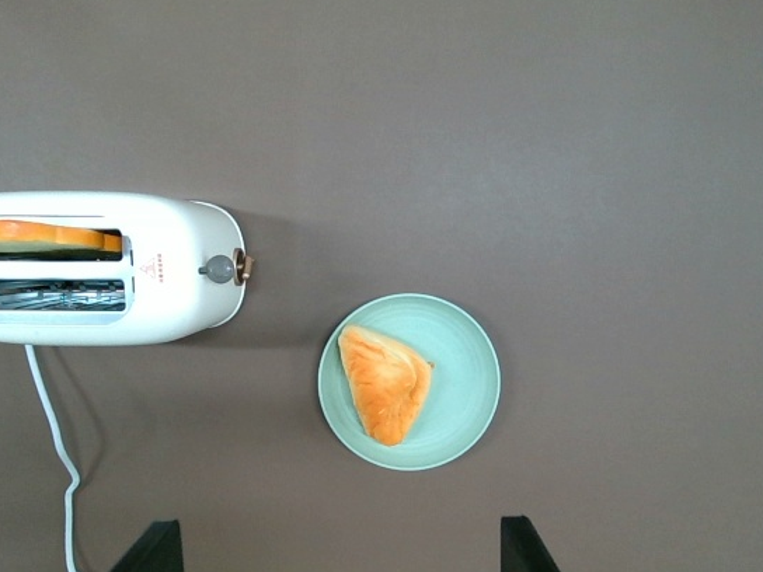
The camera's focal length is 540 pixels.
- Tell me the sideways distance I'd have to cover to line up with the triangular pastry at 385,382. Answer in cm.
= right: 1.2
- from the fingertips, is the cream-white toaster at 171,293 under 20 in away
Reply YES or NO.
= YES.
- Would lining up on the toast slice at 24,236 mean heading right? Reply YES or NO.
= NO.
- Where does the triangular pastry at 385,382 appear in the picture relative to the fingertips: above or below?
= Above.
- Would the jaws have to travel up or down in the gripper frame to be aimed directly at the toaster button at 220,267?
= up
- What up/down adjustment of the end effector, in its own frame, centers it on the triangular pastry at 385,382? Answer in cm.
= down: 5.6
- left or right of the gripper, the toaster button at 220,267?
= left
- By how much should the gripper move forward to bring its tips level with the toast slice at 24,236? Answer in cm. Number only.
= 23.8
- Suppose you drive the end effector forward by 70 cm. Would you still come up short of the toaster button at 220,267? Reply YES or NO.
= NO.
